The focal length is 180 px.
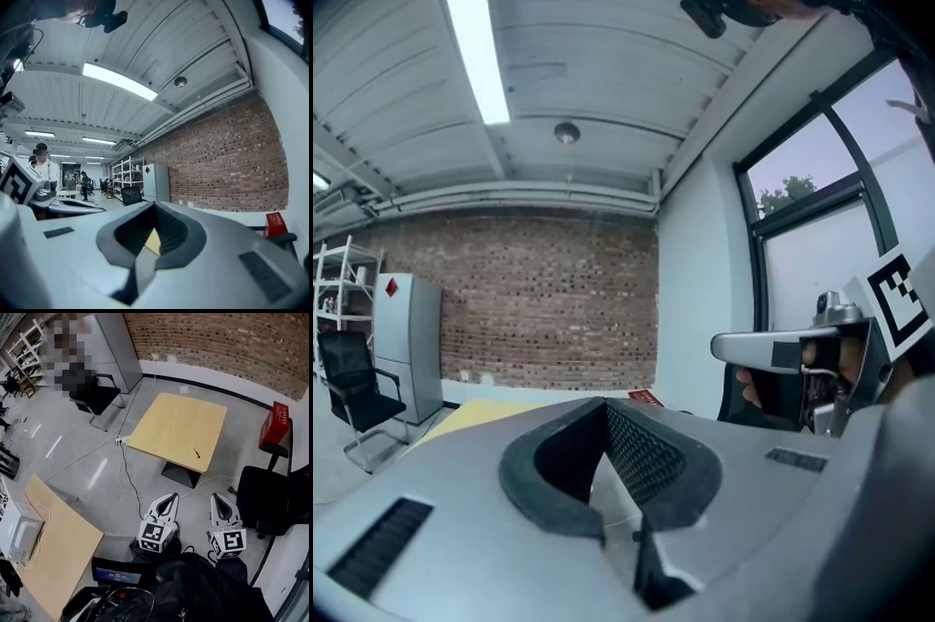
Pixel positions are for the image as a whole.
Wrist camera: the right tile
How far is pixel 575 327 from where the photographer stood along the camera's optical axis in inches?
77.15

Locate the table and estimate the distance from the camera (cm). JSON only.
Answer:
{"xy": [484, 417], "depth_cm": 58.9}

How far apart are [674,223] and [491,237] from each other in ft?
6.83

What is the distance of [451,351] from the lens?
1542 mm

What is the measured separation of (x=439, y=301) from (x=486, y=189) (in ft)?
4.41

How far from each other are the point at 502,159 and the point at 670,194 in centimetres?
187.3

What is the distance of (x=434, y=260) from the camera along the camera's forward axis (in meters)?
1.49

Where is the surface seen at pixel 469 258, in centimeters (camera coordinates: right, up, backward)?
(-174.2, 61.1, -163.2)

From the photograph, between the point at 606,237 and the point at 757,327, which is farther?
the point at 606,237

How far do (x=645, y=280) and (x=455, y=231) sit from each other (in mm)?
2422

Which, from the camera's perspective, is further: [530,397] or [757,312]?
[530,397]

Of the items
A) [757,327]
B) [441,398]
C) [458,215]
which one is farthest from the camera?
[458,215]

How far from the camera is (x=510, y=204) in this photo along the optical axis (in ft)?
5.61

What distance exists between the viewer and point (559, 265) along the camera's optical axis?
193.2 cm

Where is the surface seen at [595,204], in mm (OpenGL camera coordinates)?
(-302, 1204, -1876)

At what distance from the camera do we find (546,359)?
1.86 m

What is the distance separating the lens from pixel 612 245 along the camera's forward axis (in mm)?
2110

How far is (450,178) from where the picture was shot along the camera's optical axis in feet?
4.43
